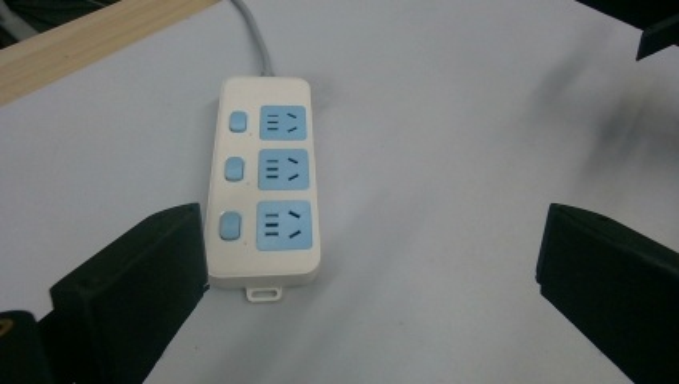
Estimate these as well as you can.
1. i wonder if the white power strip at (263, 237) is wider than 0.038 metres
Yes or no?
Yes
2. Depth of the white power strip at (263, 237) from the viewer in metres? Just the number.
0.218
